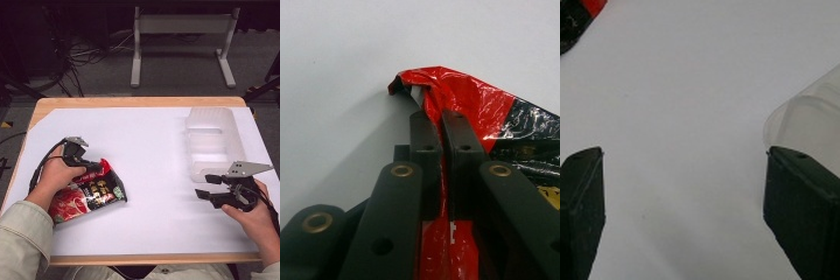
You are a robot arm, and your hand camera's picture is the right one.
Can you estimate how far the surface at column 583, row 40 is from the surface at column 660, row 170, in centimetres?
Looks like 15.5 centimetres.
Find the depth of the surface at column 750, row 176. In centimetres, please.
It's 19.6 centimetres away.
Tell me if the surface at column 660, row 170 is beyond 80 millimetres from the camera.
Yes
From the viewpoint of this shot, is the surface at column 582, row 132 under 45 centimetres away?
Yes
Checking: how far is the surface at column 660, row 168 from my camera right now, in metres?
About 0.199 metres.
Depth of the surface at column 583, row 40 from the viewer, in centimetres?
28.2 centimetres, roughly.
